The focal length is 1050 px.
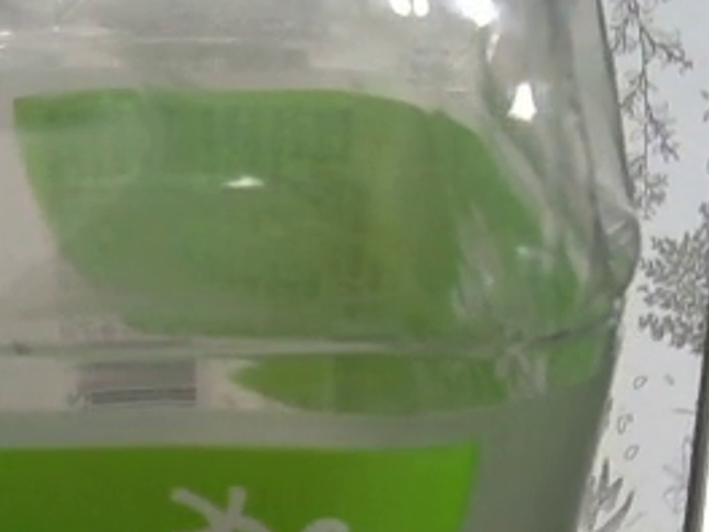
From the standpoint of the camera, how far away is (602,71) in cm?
40.3

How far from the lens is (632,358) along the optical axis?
391mm

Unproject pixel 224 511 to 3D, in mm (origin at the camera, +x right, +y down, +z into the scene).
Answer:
(-7, 14, 58)

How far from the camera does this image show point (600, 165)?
399 millimetres

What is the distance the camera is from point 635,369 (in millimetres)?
390

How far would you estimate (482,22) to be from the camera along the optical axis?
1.320 ft

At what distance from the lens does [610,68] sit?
0.403 meters

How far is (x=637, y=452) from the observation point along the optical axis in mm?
387

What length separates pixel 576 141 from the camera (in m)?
0.401

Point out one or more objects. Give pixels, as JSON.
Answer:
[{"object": "clear bottle", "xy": [165, 511]}]
